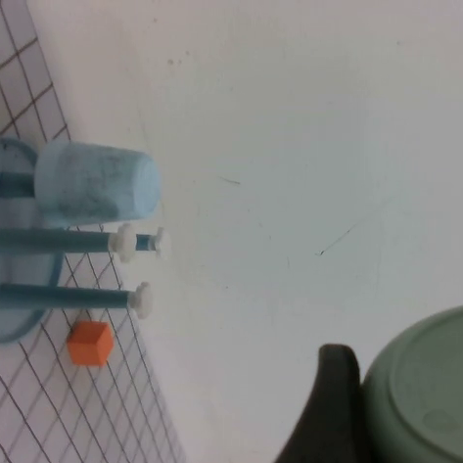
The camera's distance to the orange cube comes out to 679 millimetres.
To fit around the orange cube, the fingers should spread 53 millimetres.
